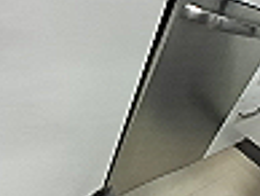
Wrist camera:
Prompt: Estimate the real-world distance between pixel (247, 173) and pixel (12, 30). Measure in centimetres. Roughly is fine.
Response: Close to 147 cm.

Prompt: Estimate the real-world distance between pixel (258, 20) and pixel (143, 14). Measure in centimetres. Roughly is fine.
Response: Close to 45 cm.

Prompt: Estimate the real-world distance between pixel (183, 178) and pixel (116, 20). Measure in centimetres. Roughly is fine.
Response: Close to 99 cm.

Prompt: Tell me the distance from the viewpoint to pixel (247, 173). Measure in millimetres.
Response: Approximately 1416 mm.

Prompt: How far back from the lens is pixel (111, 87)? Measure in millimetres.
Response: Depth: 563 mm.

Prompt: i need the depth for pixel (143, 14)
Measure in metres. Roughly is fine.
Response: I'd say 0.49 m.

